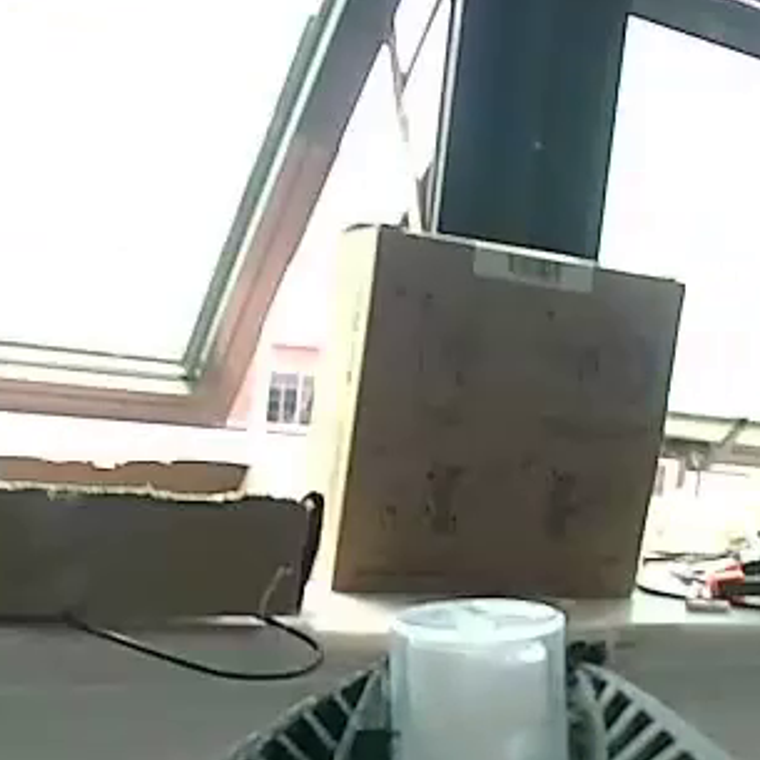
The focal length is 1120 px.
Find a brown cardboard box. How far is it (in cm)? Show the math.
Location: (492, 382)
Endpoints: (319, 401), (659, 453)
Size in the image = √((659 − 319)² + (453 − 401)²) = 344 px
Physical size ≈ 18.7 cm
Depth = focal length × physical size / size in the image = 1120 × 18.7 / 344 = 60.9 cm
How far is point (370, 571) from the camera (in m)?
0.55
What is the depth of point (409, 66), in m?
0.76
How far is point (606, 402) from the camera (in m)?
0.59
